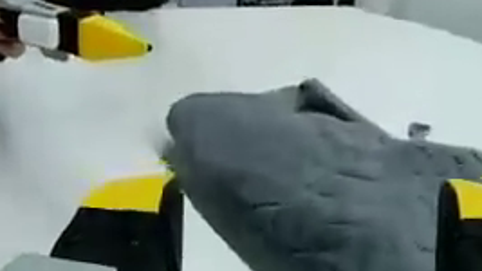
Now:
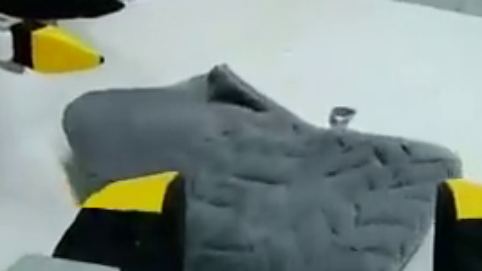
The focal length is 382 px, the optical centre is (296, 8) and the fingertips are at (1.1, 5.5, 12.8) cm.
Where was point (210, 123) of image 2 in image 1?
[308, 128]
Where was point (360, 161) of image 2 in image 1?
[441, 166]
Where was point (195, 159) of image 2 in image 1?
[298, 157]
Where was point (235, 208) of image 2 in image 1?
[340, 198]
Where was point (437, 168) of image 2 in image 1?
out of view
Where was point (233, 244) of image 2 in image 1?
[348, 225]
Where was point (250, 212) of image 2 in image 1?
[352, 201]
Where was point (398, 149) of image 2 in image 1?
[471, 157]
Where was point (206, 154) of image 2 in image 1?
[308, 153]
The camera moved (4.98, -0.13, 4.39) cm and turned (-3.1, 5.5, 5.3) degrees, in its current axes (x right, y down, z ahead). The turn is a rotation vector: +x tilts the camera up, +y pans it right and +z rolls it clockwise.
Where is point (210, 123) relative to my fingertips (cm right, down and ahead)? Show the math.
Match in image 1: (308, 128)
Lens distortion: too large to triangulate
Estimated depth: about 26.9 cm
Right of the camera: about -6.4 cm
Down from the camera: about 8.5 cm
From the fingertips = (right, down, depth) - fingertips = (-6.4, 8.5, 26.9) - (1.1, 5.5, 12.8) = (-7.5, 3.0, 14.1) cm
Between the fingers? no
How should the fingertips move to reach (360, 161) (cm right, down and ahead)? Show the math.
Match in image 1: (441, 166)
Lens distortion: too large to triangulate
Estimated depth: about 21.4 cm
Right of the camera: about 3.8 cm
Down from the camera: about 9.2 cm
From the fingertips = (right, down, depth) - fingertips = (3.8, 9.2, 21.4) - (1.1, 5.5, 12.8) = (2.7, 3.7, 8.6) cm
Between the fingers? no
